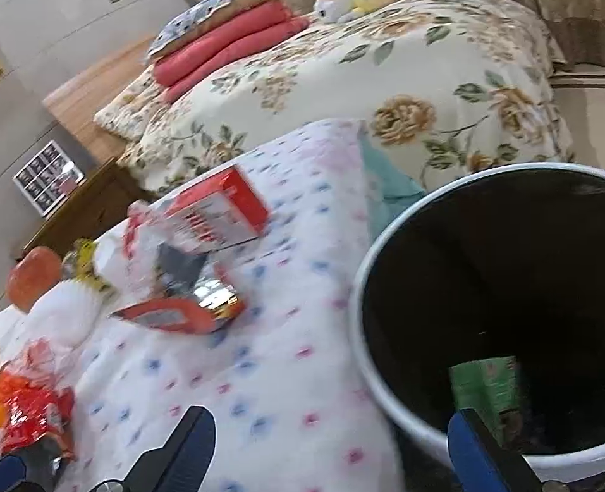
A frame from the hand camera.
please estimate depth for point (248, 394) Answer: approx. 6.7 inches
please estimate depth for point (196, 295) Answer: approx. 8.8 inches
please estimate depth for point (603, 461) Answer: approx. 3.7 inches
